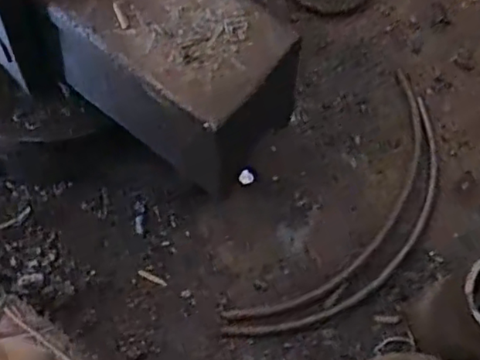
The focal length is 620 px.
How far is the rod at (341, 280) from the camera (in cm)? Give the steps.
Opposite edges: (407, 76), (220, 332)
True size ≈ 18.5 cm
Size in pixels = √((407 − 220)² + (332 − 76)²) = 317 px
Distance = focal length × true size ÷ size in pixels = 620 × 18.5 ÷ 317 = 36.2 cm
